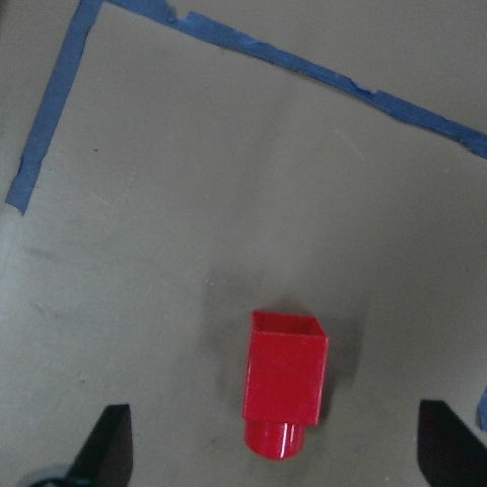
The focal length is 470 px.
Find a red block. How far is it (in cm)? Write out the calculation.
Pixel: (288, 349)
Edges: (277, 458), (291, 316)
Span in the image = √((291 − 277)² + (458 − 316)²) = 143 px
Physical span ≈ 5.9 cm
Distance from the camera = focal length × physical span ÷ span in the image = 470 × 5.9 ÷ 143 = 19.4 cm
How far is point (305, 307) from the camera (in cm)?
21.6
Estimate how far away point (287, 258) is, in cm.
21.4
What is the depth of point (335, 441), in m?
0.222
